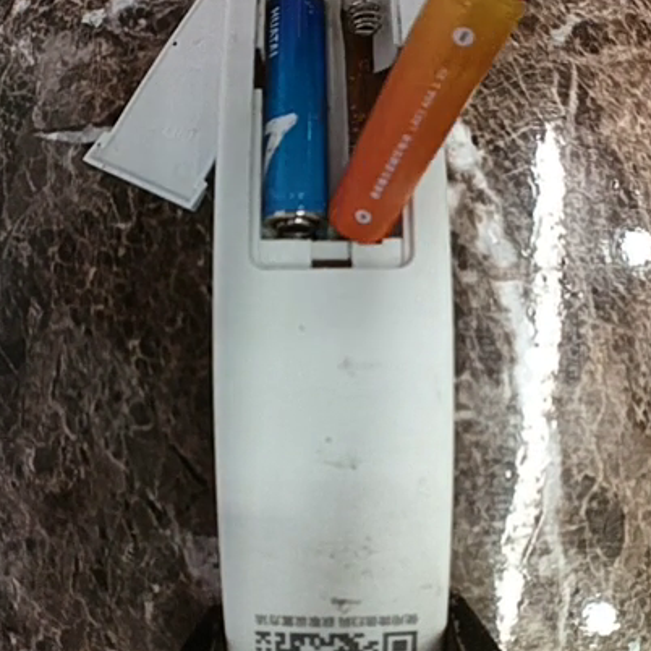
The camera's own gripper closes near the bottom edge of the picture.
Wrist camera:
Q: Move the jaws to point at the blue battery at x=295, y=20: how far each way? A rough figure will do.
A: Left: 7 mm and up: 101 mm
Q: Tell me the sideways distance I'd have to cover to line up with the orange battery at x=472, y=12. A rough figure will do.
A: Right: 13 mm
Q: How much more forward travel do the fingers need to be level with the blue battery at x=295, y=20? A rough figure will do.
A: 34 mm
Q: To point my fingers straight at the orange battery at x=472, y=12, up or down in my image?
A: Up
